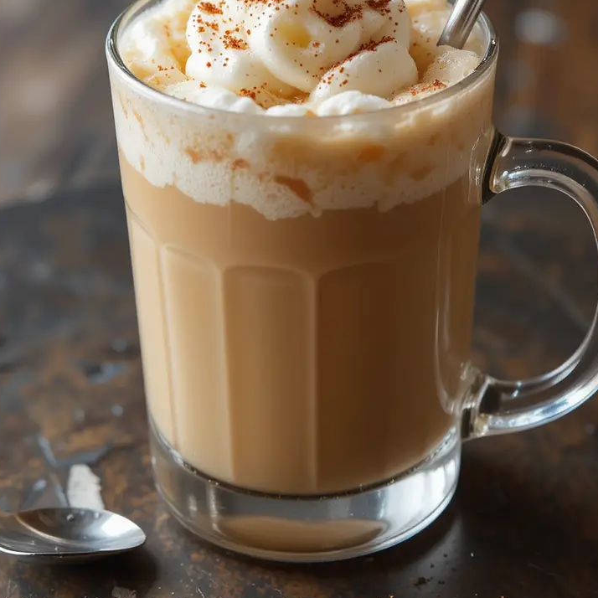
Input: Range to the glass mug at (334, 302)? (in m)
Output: 0.367
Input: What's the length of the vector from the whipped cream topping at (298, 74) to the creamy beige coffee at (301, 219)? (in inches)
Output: 1.2
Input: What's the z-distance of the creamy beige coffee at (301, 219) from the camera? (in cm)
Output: 35.5
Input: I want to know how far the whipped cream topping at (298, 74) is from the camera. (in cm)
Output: 36.3
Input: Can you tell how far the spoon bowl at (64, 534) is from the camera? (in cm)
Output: 38.8
